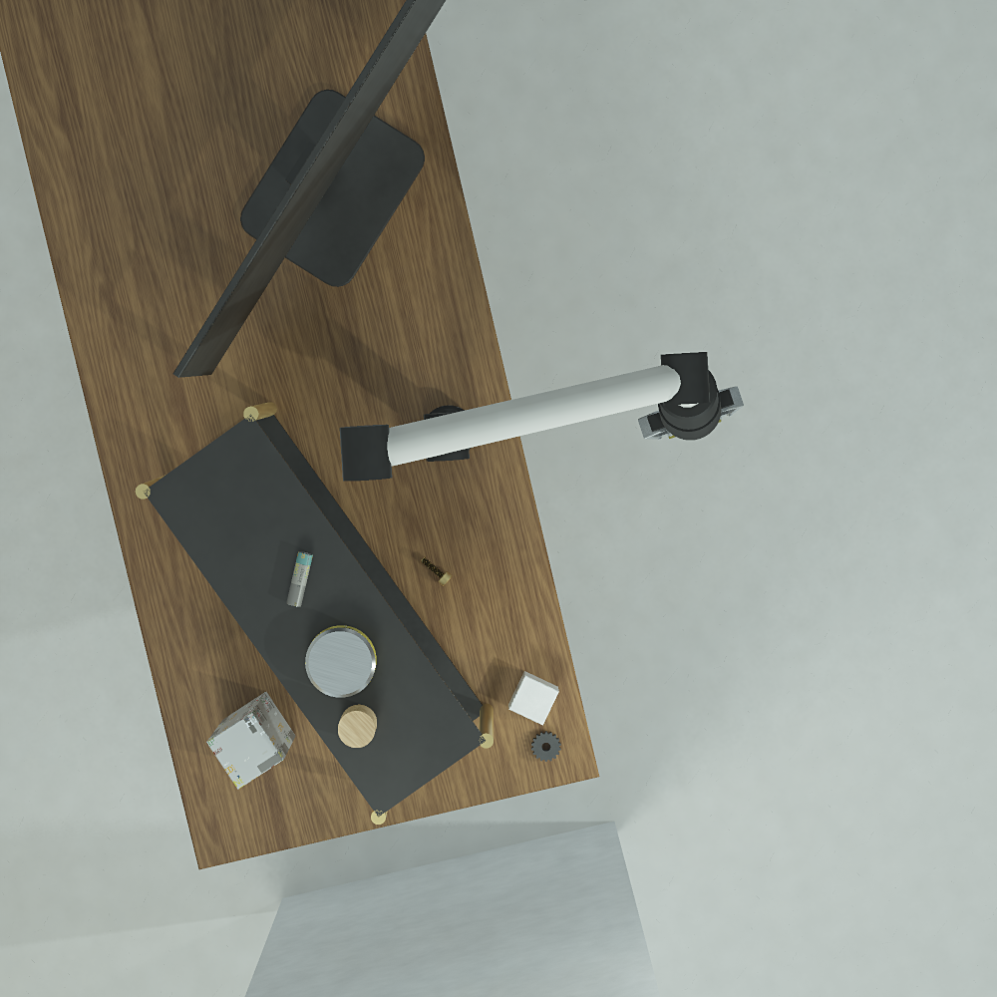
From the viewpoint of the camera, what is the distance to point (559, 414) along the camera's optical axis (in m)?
2.936

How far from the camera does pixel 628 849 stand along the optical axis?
4341 millimetres

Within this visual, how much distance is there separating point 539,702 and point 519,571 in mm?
176

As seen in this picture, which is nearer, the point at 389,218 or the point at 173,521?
the point at 173,521

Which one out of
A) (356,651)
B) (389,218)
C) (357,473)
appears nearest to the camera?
(357,473)

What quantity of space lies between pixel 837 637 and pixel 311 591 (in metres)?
1.395

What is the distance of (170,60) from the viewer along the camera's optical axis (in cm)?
341.1

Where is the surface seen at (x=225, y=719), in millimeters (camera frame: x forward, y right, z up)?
(3429, -359, -290)

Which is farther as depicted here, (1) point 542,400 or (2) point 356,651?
(2) point 356,651

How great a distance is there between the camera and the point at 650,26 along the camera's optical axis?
4.264m

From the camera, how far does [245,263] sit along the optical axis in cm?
296.8

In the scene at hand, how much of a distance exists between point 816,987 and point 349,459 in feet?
6.140

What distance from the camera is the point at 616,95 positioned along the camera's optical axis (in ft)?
14.009

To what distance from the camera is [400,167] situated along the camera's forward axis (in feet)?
11.185

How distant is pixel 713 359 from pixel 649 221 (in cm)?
24.9

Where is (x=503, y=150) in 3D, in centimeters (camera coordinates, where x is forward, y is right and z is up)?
(427.4, 0.9, 57.1)

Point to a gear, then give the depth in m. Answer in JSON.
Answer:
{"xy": [550, 751], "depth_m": 3.451}

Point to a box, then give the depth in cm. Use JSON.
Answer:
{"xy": [251, 740], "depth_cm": 325.8}

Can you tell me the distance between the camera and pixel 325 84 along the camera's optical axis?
3413 mm
